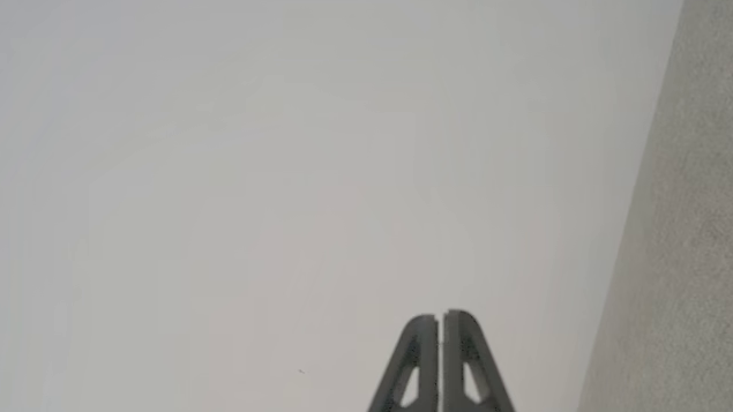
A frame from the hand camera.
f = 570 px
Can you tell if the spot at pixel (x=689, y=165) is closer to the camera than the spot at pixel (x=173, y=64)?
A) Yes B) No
A) Yes
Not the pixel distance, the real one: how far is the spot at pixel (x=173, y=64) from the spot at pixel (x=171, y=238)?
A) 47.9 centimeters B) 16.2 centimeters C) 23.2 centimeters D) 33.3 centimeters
B) 16.2 centimeters
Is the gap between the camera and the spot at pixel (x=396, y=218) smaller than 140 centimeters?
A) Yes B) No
A) Yes
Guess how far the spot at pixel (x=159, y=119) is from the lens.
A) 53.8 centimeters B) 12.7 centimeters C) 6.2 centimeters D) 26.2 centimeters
A) 53.8 centimeters
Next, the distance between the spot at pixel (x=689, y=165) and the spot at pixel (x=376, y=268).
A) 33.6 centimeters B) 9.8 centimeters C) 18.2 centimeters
A) 33.6 centimeters
